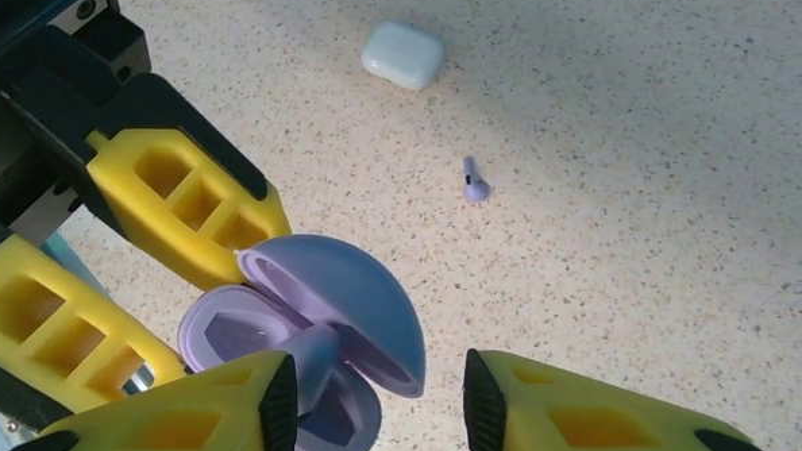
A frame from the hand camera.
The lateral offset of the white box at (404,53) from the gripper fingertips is 0.8 inches right.
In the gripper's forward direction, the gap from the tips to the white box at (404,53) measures 12.8 inches.
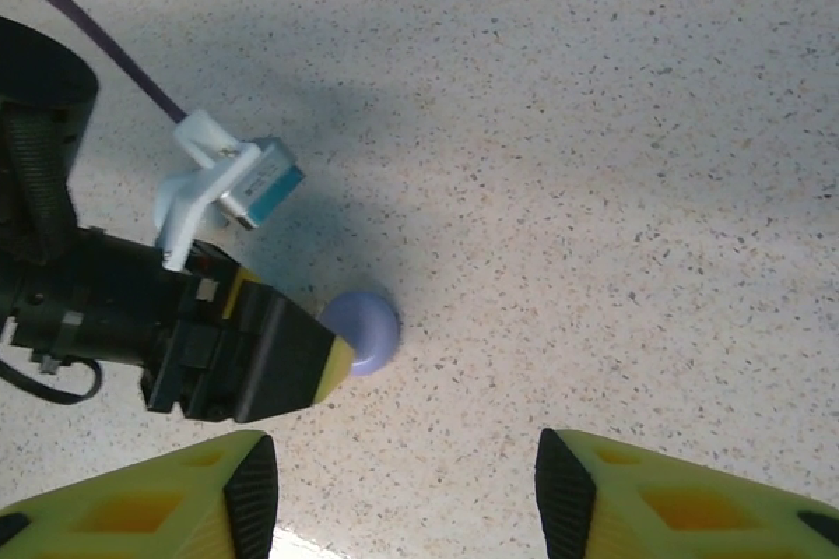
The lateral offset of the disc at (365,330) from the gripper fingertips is 0.8 inches left.
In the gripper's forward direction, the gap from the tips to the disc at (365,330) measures 7.5 inches.
